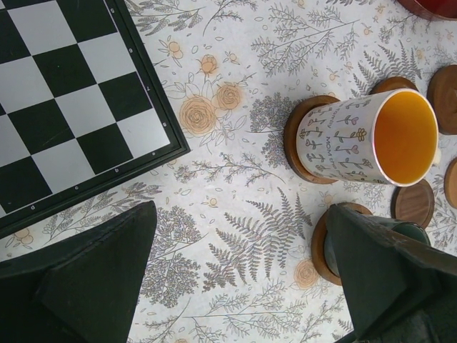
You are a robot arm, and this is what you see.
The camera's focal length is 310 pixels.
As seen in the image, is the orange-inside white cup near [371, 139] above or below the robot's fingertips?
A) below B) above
B
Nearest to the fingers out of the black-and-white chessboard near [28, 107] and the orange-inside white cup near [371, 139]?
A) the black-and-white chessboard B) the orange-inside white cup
B
